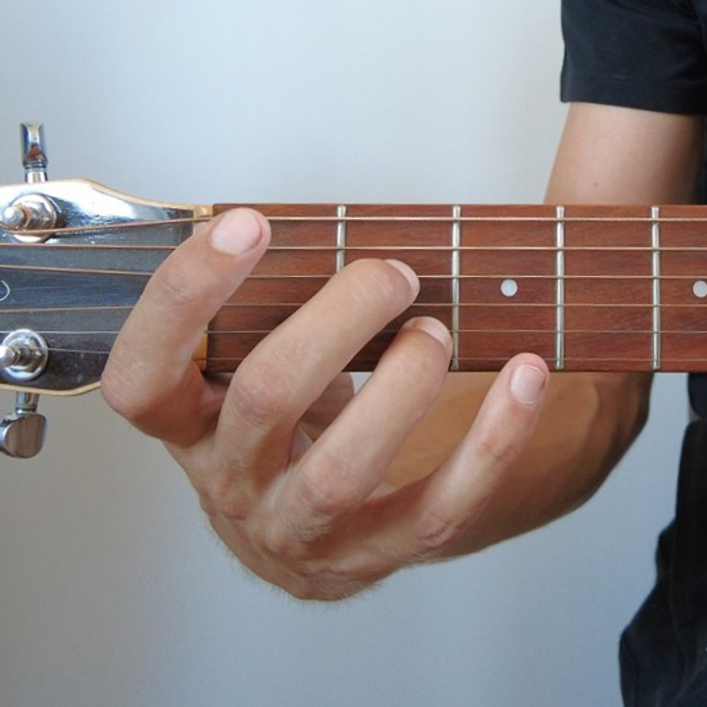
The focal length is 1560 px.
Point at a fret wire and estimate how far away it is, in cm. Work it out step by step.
Pixel: (456, 285)
Endpoints: (454, 369), (456, 206)
Size in the image = √((456 − 454)² + (369 − 206)²) = 163 px
Actual size ≈ 4.5 cm
Distance = focal length × actual size ÷ size in the image = 1560 × 4.5 ÷ 163 = 43.1 cm
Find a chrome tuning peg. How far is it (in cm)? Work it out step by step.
Pixel: (34, 152)
Endpoints: (31, 123), (35, 183)
Size in the image = √((35 − 31)² + (183 − 123)²) = 60 px
Actual size ≈ 1.6 cm
Distance = focal length × actual size ÷ size in the image = 1560 × 1.6 ÷ 60 = 41.6 cm
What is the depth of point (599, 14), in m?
0.571
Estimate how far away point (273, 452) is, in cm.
42.2
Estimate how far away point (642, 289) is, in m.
0.438
